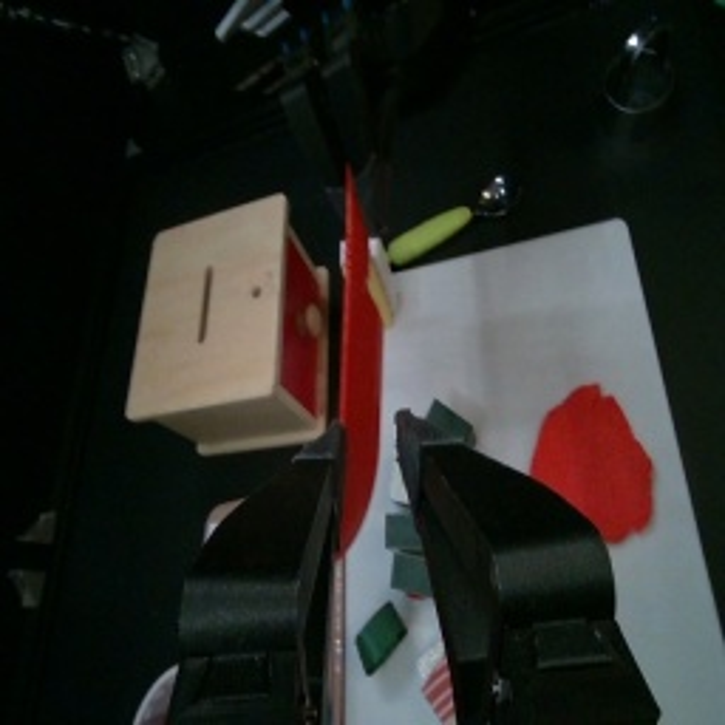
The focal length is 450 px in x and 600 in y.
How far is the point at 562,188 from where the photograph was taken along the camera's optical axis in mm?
431

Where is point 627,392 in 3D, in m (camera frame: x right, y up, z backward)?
(0.215, -0.016, -0.359)

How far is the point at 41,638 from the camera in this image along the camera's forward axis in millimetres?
473

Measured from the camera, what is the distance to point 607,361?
1.217 ft

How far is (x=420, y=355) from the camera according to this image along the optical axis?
430 mm

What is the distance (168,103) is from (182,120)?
0.052 metres

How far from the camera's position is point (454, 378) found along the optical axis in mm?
411

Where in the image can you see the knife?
(352, 312)

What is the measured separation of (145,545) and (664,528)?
48.5 cm

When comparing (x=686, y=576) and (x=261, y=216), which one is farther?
(x=261, y=216)

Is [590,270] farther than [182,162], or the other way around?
[182,162]

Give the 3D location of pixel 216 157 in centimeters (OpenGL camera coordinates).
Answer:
(-20.8, 22.2, -62.4)

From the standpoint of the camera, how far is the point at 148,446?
0.515 m

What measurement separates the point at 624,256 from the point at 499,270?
10.7 cm

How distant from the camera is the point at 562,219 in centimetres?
42.1

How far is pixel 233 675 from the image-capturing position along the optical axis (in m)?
0.069

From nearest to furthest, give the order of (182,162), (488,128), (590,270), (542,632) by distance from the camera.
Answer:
(542,632) < (590,270) < (488,128) < (182,162)

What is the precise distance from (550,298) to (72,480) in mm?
553
